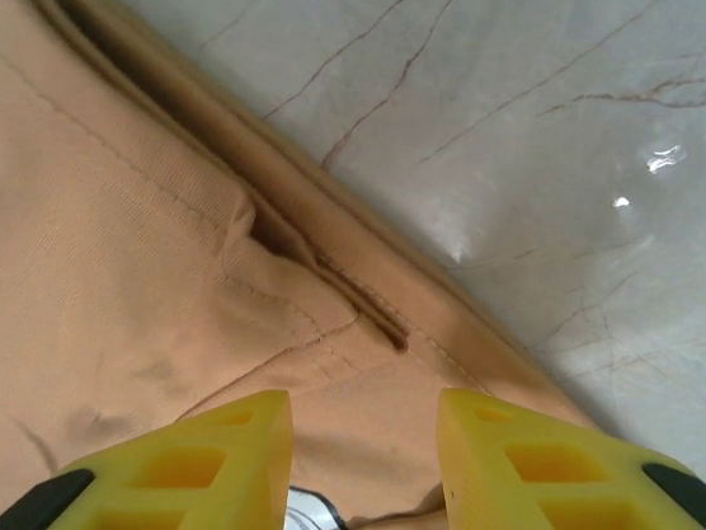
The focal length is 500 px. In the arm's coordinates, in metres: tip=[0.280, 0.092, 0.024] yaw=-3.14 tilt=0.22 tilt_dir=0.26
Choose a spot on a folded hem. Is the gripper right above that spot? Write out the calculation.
Folded hem: pixel (145, 132)
Where the gripper would land: (371, 382)
Error right in the image ≈ -0.036 m
Error up in the image ≈ 0.051 m
Image right, in the arm's axes = (cos(yaw), sin(yaw)) = (cos(-3.14), sin(-3.14)) = (-1.000, -0.002)
Image up, in the arm's axes = (-sin(yaw), cos(yaw)) = (0.002, -1.000)
Move = error right × image right + error up × image up = -0.036 × (-1.000, -0.002) + 0.051 × (0.002, -1.000) = (0.036, -0.051) m
Goal = tip + move = (0.280, 0.092) + (0.036, -0.051) = (0.316, 0.041) m
Length of the move = √(0.036² + (-0.051)²) = 0.062 m
Lined up (within 0.02 m)? 0.062 ≥ 0.02, so no
